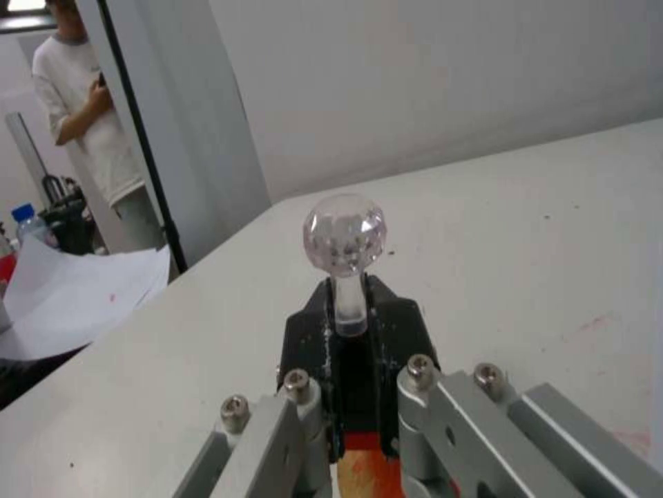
How far back from the lens is the spot at <294, 388>? Answer: 80 mm, roughly.
Can you tell how far the spot at <529, 131> is from the camera? Answer: I'd estimate 410 mm.
Camera-to-spot at <375, 115> range? Answer: About 527 mm.
